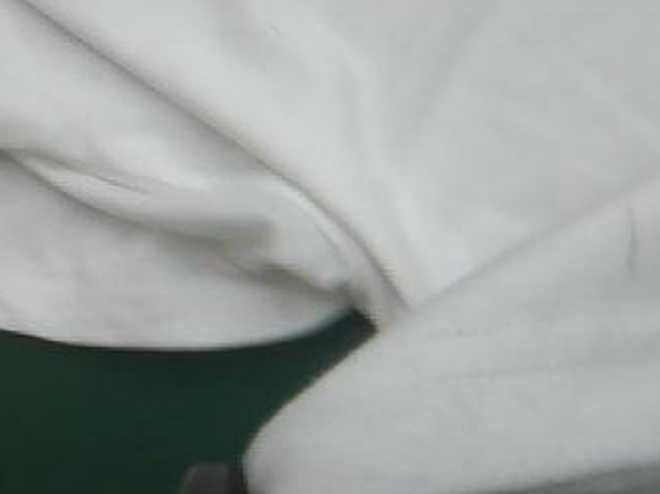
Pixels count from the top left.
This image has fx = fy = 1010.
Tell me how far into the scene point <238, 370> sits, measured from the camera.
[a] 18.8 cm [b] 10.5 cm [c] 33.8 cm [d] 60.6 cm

c

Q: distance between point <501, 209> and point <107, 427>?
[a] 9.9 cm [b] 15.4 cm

b

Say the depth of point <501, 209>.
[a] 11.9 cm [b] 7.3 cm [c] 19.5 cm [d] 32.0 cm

d

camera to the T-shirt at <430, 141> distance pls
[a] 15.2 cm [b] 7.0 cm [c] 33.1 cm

c

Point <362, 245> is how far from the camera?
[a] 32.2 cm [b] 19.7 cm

a

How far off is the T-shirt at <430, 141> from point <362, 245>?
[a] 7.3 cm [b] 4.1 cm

b

